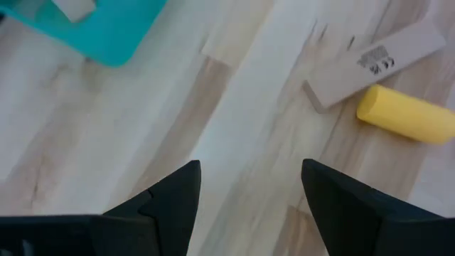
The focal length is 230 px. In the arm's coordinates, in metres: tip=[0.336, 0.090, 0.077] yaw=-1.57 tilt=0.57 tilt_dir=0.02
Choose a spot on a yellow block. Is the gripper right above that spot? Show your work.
Yellow block: pixel (392, 110)
Going straight down, the gripper lands at: (243, 175)
Error right in the image ≈ 0.113 m
Error up in the image ≈ 0.047 m
Image right, in the arm's axes = (cos(yaw), sin(yaw)) = (cos(-1.57), sin(-1.57)) = (0.001, -1.000)
Image up, in the arm's axes = (-sin(yaw), cos(yaw)) = (1.000, 0.001)
Move = error right × image right + error up × image up = 0.113 × (0.001, -1.000) + 0.047 × (1.000, 0.001) = (0.047, -0.113) m
New position = tip + move = (0.336, 0.090) + (0.047, -0.113) = (0.383, -0.023) m
Length of the move = √(0.047² + (-0.113)²) = 0.122 m
Lined up (within 0.02 m)? 0.122 ≥ 0.02, so no
